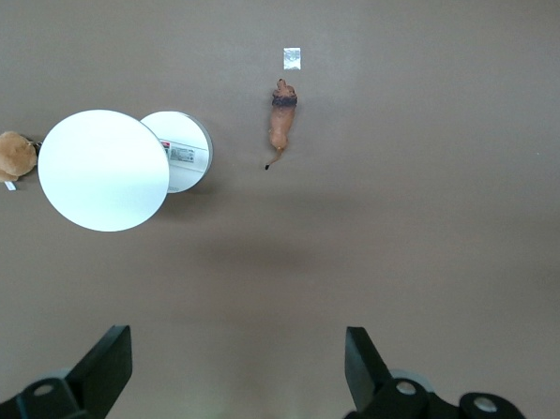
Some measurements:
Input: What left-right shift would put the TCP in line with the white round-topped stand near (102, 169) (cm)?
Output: It comes to 14.0 cm to the left.
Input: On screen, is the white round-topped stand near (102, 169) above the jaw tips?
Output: Yes.
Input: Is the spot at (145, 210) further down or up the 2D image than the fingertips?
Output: The spot at (145, 210) is further up in the 2D image.
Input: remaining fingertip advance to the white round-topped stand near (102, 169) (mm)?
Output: Estimated 182 mm.
